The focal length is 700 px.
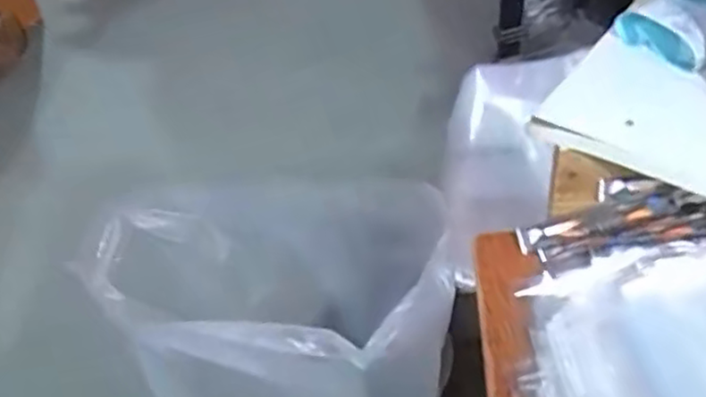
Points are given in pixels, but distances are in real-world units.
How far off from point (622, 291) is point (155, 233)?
414mm

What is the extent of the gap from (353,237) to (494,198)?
390 millimetres

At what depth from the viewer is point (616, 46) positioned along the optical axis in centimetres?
66.1

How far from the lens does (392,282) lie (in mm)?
726

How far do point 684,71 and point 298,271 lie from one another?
1.364 feet

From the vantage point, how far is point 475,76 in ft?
3.923

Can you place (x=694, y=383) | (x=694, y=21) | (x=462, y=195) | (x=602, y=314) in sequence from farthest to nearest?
(x=462, y=195)
(x=694, y=21)
(x=602, y=314)
(x=694, y=383)

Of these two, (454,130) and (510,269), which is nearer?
(510,269)

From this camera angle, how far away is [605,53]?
658 mm

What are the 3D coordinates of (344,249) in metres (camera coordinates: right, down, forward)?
(-0.008, 0.051, 0.695)

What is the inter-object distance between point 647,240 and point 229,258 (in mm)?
390

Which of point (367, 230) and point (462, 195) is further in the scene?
point (462, 195)

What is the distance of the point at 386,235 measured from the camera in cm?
69.3

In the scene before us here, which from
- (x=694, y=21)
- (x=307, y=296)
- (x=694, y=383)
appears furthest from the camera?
(x=307, y=296)

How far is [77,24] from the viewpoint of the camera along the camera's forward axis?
2113 mm

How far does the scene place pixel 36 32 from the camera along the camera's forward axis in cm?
203.6

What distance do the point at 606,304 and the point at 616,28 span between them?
0.287 meters

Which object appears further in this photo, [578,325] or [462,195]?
[462,195]

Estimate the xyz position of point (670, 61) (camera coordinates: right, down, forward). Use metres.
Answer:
(0.298, -0.128, 0.640)

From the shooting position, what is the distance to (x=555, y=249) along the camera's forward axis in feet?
2.087

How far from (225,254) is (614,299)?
361 mm

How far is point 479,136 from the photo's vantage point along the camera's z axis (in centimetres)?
109.4

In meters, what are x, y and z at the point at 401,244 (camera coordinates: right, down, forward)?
(0.049, 0.047, 0.698)
